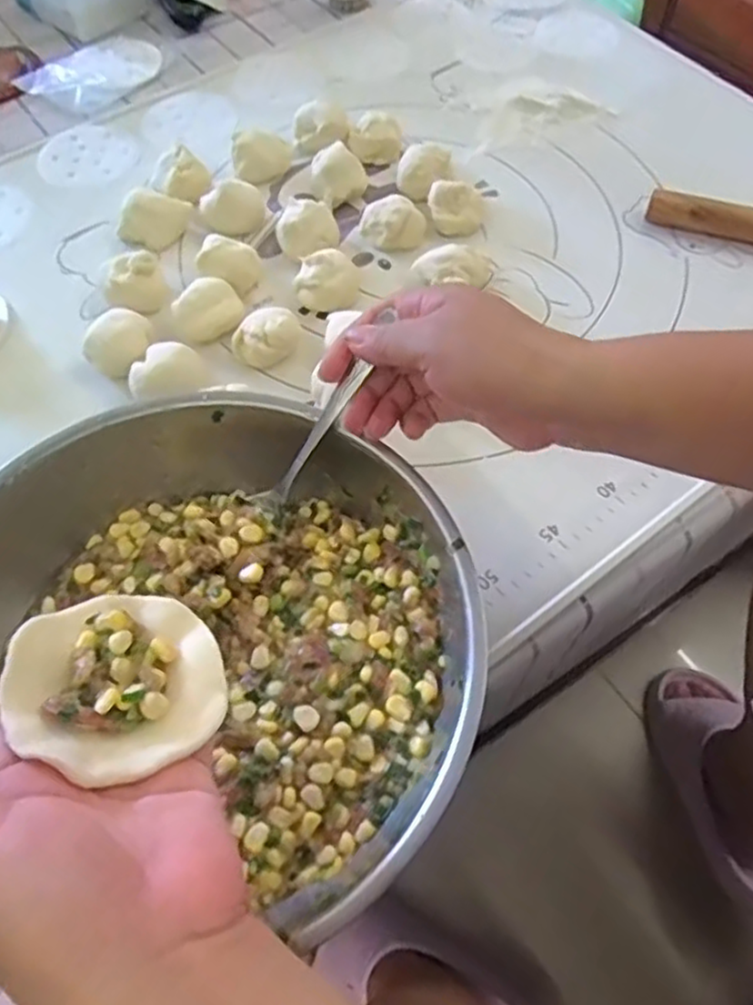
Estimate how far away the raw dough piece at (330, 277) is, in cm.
51.4
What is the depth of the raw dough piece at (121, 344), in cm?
48.5
